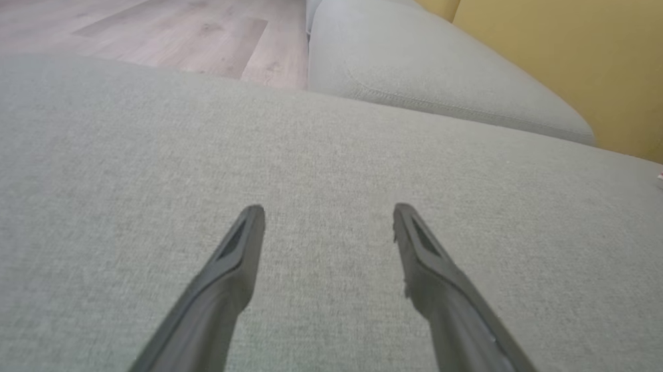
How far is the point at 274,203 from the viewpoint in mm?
200

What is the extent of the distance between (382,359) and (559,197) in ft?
0.755

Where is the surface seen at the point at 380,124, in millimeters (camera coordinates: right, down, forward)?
(49, -61, 326)

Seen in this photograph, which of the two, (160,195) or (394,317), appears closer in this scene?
(394,317)

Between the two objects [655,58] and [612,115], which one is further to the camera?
[612,115]

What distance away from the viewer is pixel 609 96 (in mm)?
681

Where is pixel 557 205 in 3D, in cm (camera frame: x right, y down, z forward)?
(18.6, 1.6, 26.5)

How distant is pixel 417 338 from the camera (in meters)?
0.153

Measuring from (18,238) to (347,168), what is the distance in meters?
0.192

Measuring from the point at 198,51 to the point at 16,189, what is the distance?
1.451 m

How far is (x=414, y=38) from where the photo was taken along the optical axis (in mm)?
790

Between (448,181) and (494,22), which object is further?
(494,22)

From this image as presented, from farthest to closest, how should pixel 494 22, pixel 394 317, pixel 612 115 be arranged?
pixel 494 22
pixel 612 115
pixel 394 317

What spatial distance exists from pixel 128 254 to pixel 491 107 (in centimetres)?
61.1

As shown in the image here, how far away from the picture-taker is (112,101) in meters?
0.264

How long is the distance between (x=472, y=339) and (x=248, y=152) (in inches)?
8.00

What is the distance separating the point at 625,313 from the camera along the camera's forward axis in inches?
7.50

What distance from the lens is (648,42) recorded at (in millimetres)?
617

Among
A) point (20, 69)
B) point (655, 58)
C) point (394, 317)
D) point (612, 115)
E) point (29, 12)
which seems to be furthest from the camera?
point (29, 12)

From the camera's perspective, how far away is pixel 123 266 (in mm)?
149

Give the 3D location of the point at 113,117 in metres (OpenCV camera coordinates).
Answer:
(-0.167, -0.053, 0.243)

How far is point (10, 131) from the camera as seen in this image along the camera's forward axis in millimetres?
208

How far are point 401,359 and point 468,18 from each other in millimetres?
1526
